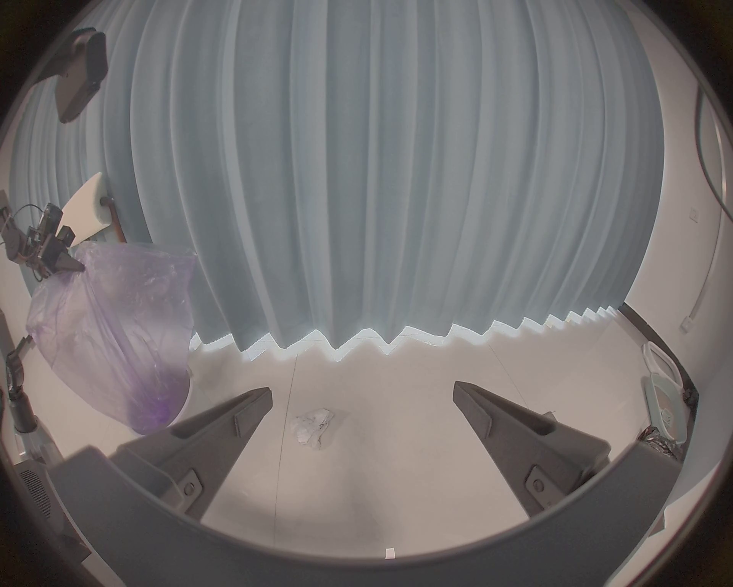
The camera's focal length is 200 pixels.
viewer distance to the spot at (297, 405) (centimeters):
55
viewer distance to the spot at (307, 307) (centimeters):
71
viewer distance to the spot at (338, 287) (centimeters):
59
